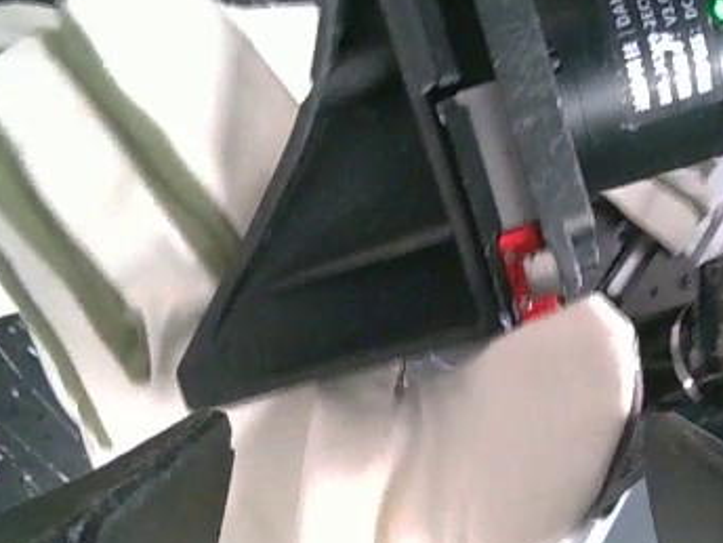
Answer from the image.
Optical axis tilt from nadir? 31 deg
